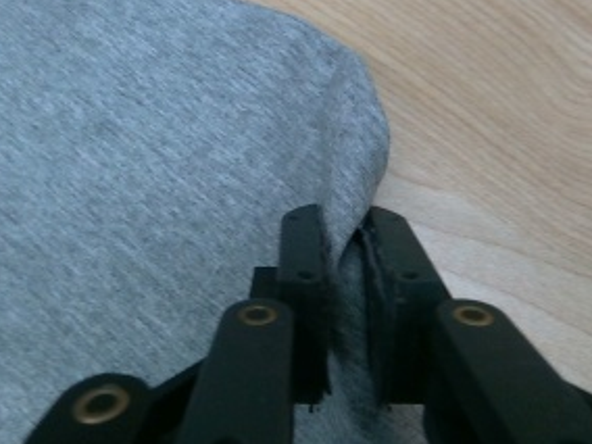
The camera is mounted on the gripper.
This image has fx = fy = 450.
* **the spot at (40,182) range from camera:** 10cm.
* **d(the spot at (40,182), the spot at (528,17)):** 13cm.
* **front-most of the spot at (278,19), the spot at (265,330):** The spot at (265,330).
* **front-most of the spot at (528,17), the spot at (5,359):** The spot at (5,359).
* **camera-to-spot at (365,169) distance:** 9cm.
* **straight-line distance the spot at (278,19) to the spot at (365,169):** 4cm.
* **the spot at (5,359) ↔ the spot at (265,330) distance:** 6cm.
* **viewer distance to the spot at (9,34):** 10cm.
